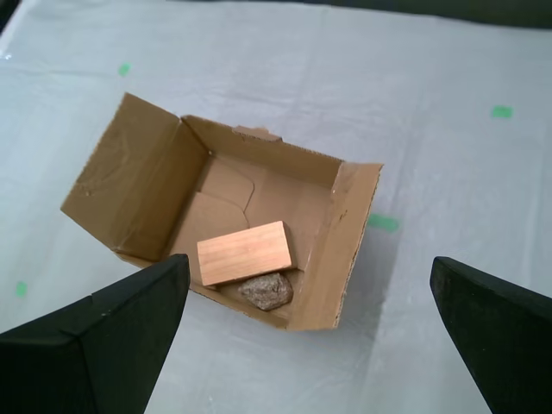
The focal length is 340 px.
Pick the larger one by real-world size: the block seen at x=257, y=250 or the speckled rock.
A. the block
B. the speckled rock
A.
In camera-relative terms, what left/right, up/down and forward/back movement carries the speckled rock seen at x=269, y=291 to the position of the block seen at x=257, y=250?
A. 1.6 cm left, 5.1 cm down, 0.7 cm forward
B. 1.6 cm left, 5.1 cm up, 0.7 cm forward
B.
